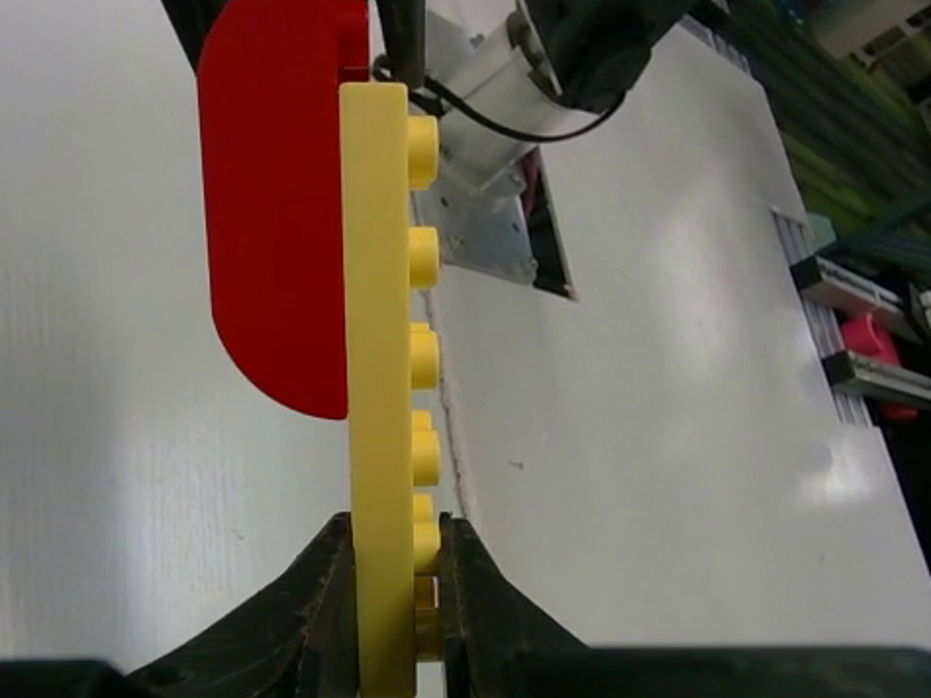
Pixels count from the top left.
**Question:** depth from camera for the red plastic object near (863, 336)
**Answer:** 33 inches.

